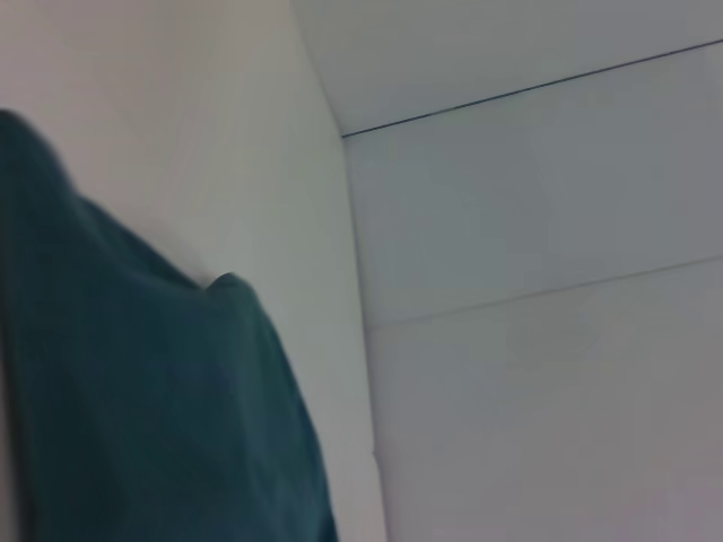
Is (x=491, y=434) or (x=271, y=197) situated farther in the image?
(x=491, y=434)

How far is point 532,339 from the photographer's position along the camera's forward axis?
937 mm

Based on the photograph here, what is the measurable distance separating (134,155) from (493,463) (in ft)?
2.118

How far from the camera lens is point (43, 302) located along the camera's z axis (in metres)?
0.265

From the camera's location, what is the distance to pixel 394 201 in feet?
3.696

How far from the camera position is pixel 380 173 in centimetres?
116.1

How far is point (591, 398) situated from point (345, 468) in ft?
1.123

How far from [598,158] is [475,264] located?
24.5 centimetres

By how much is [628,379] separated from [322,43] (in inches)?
25.11

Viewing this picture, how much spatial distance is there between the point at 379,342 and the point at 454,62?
452mm

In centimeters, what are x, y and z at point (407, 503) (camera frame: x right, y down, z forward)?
(6.8, 29.1, 88.3)

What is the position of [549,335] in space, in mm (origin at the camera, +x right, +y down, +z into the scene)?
(263, 81, 930)

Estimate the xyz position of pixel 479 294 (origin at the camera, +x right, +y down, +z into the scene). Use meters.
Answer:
(0.182, 0.027, 0.996)

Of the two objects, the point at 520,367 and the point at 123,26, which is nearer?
the point at 123,26

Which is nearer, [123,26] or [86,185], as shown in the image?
[86,185]

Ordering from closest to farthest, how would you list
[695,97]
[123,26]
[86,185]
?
1. [86,185]
2. [123,26]
3. [695,97]

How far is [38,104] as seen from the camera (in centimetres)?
30.6

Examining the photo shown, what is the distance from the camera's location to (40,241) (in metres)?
0.277

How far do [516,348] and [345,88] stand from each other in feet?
1.627

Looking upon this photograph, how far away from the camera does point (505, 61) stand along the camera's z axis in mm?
1080

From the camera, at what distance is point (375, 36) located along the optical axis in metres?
1.029

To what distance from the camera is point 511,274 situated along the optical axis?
39.11 inches

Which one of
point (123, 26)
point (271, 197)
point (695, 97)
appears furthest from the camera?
point (695, 97)
